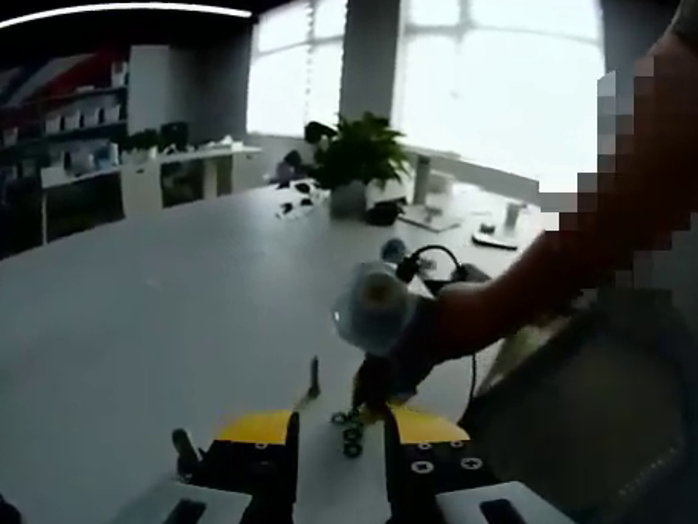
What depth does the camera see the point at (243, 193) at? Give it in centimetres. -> 132.5 centimetres
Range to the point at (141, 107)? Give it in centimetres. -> 407.1 centimetres
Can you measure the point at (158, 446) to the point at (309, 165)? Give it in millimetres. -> 938 millimetres
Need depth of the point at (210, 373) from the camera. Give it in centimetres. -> 39.2 centimetres
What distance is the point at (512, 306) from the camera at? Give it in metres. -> 0.243 metres
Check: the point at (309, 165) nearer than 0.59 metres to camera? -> nope
